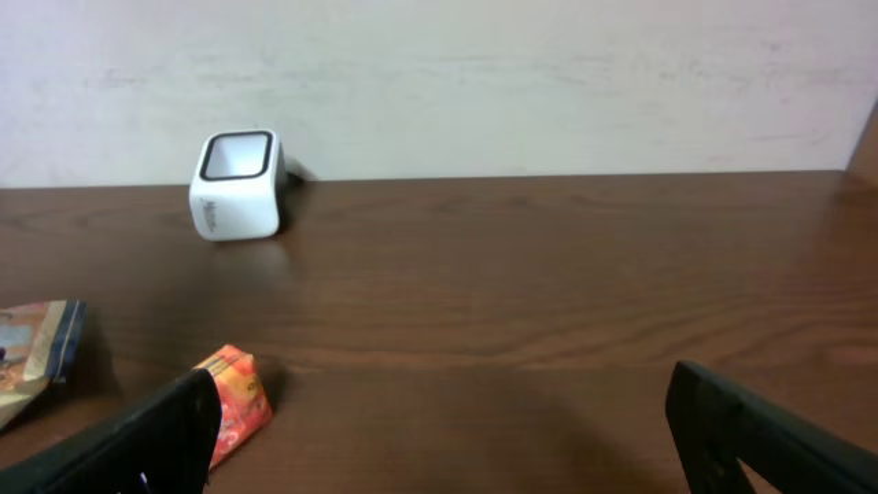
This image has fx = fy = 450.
**If you cut the picture in two and binned the half with the orange snack pack, which half, right or left, did you bin?**
Left.

**If a marble started at the snack bag at (x=41, y=327) and rolled straight toward the left edge of the photo, would it cross the photo's centre line?**
No.

**Suppose the orange snack pack is slid to the left in the camera's view while the gripper stays still. Relative to the gripper, is the orange snack pack moving away from it or toward it?**
Away from it.

